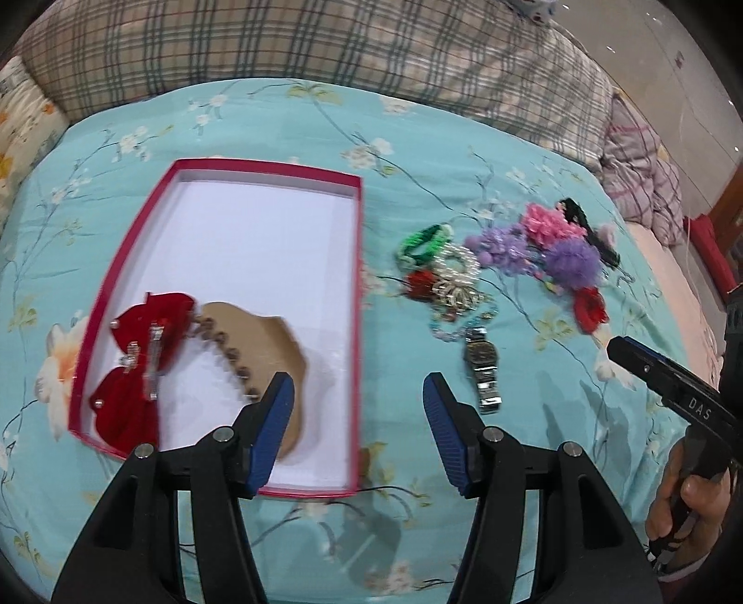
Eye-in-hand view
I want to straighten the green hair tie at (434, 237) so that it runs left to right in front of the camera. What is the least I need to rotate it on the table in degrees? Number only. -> 52
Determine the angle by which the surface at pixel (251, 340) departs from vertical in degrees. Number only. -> 83
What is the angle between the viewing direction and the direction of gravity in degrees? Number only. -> 33
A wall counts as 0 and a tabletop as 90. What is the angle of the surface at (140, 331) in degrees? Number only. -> 69
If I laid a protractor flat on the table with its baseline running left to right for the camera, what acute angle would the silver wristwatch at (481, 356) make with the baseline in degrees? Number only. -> 87
